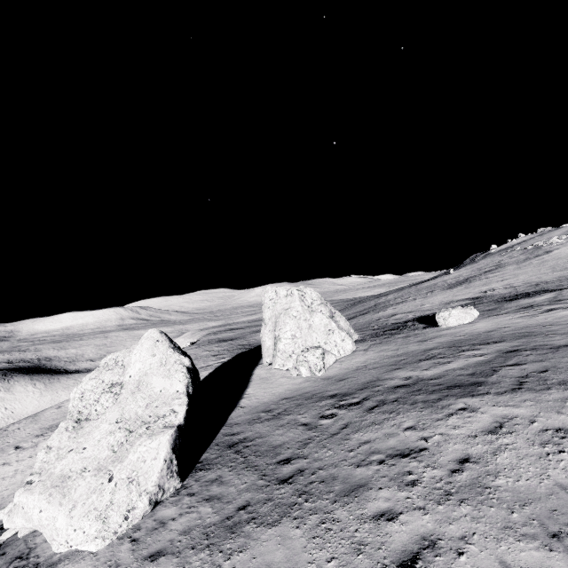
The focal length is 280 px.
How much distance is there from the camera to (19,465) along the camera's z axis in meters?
21.1

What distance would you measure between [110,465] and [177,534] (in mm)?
3658

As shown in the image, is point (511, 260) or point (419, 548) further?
point (511, 260)

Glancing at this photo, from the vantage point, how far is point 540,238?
52.8m

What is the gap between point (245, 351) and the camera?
111ft

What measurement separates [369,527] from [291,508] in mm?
2121

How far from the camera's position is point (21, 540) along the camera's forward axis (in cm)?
1036

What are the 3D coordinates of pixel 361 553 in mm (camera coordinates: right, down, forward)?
(1507, 5228, 5512)

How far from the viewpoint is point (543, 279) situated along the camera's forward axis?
28703 mm

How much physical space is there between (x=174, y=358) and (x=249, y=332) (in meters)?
47.6

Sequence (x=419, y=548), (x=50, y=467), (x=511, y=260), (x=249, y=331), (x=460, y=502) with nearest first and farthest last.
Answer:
(x=419, y=548) → (x=460, y=502) → (x=50, y=467) → (x=511, y=260) → (x=249, y=331)

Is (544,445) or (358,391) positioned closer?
(544,445)

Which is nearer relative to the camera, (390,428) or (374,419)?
(390,428)

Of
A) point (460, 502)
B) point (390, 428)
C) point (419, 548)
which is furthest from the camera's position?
point (390, 428)

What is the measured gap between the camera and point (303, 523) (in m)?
6.62

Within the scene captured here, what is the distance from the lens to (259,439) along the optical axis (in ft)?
38.1

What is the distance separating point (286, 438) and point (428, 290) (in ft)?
127

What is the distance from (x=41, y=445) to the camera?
23.8 m

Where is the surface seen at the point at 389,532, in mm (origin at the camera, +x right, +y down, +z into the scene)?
(2121, 5002, 5727)

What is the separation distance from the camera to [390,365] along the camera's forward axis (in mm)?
15070

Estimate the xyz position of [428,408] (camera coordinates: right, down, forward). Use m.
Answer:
(4.71, 4.07, 9.27)

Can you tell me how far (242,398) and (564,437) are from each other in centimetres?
1468

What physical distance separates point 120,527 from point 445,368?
1311 centimetres
